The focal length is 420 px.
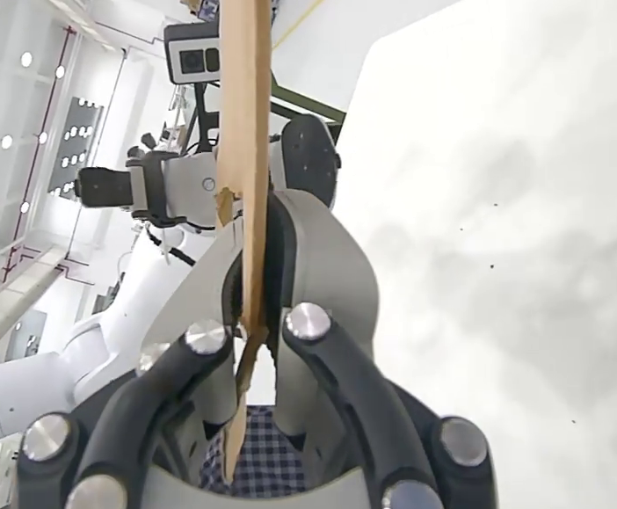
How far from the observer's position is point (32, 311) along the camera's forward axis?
5.569 metres

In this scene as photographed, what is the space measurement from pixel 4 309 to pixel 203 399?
667.3 cm

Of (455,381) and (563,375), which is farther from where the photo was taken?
(455,381)

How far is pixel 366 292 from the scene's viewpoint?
0.099 m

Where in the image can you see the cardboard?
[246,83]

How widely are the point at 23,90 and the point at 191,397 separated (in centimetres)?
687.0

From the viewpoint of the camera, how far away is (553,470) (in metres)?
0.263

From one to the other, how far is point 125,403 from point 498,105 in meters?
0.397

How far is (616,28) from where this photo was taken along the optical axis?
0.911 feet

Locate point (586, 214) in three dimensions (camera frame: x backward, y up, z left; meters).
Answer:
(-0.278, 0.026, -0.180)

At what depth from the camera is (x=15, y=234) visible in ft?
19.477

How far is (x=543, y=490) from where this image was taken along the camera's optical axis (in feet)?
0.867

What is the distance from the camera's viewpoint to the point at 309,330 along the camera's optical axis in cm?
8.4

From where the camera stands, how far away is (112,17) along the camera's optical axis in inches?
218.98

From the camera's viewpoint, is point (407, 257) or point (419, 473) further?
point (407, 257)

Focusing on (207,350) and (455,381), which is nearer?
(207,350)

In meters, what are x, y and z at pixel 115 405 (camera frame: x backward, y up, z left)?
(-0.072, -0.026, 0.034)

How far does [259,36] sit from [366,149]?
1.766ft
